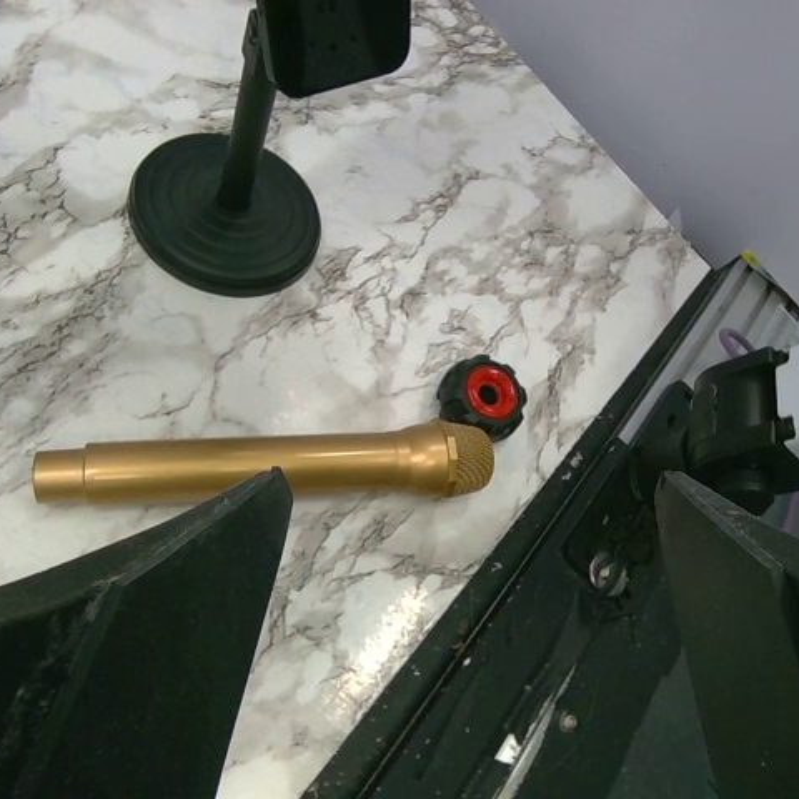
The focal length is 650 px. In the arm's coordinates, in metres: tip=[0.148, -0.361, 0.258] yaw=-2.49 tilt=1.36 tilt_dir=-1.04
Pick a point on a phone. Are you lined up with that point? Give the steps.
Phone: at (322, 45)
Spot straight below the gripper: (267, 623)
Offset right in the image ≈ -0.043 m (measured parallel to the ground, though from here the point appears right of the landing spot)
Offset up in the image ≈ 0.204 m
Image right, in the arm's axes = (cos(yaw), sin(yaw)) = (cos(-2.49), sin(-2.49)) = (-0.795, -0.606)
Image up, in the arm's axes = (-sin(yaw), cos(yaw)) = (0.606, -0.795)
Move = offset right × image right + offset up × image up = -0.043 × (-0.795, -0.606) + 0.204 × (0.606, -0.795) = (0.158, -0.136) m
Target = tip + move = (0.148, -0.361) + (0.158, -0.136) = (0.306, -0.497) m
Distance to move = √(0.158² + (-0.136)²) = 0.208 m
Lined up (within 0.02 m)? 0.208 ≥ 0.02, so no
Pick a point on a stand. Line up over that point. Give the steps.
Stand: at (222, 215)
Spot straight below the gripper: (267, 623)
Offset right in the image ≈ -0.065 m
Offset up in the image ≈ 0.230 m
Image right, in the arm's axes = (cos(yaw), sin(yaw)) = (cos(-2.49), sin(-2.49)) = (-0.795, -0.606)
Image up, in the arm's axes = (-sin(yaw), cos(yaw)) = (0.606, -0.795)
Move = offset right × image right + offset up × image up = -0.065 × (-0.795, -0.606) + 0.230 × (0.606, -0.795) = (0.191, -0.143) m
Target = tip + move = (0.148, -0.361) + (0.191, -0.143) = (0.339, -0.504) m
Distance to move = √(0.191² + (-0.143)²) = 0.239 m
Lined up before moving (within 0.02 m)? 0.239 ≥ 0.02, so no
